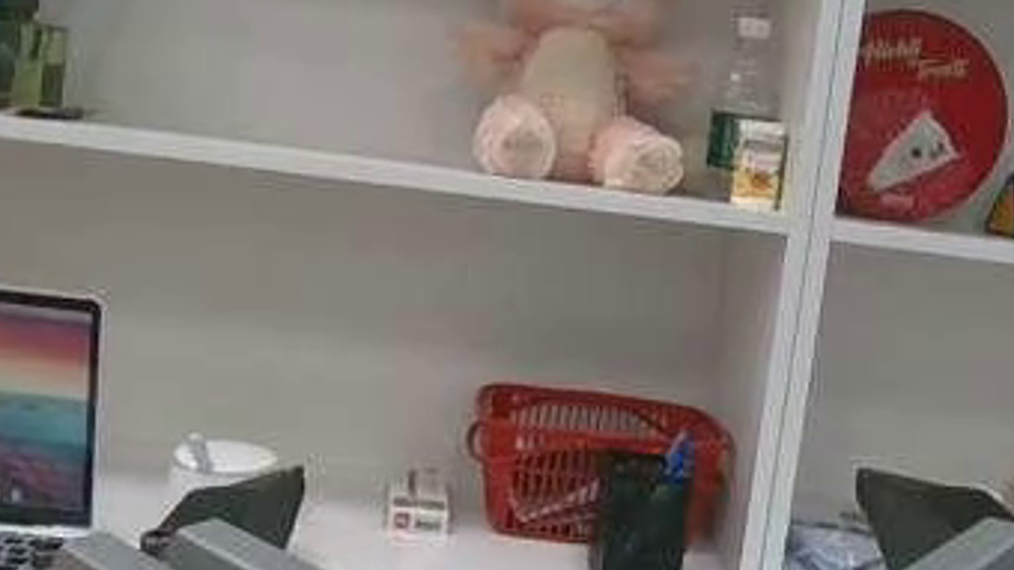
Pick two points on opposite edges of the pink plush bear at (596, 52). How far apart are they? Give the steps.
Physical size ≈ 22.4 cm
Edges: (460, 40), (685, 61)
Apparent size = √((685 - 460)² + (61 - 40)²) = 226 px
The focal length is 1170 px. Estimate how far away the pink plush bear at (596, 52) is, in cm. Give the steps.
Distance from the camera = focal length × physical size / apparent size = 1170 × 22.4 / 226 = 116.0 cm
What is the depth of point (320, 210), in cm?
125.7
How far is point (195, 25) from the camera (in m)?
1.237
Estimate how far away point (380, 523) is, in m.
1.115
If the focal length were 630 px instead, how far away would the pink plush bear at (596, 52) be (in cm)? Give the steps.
Distance from the camera = focal length × physical size / apparent size = 630 × 22.4 / 226 = 62.4 cm
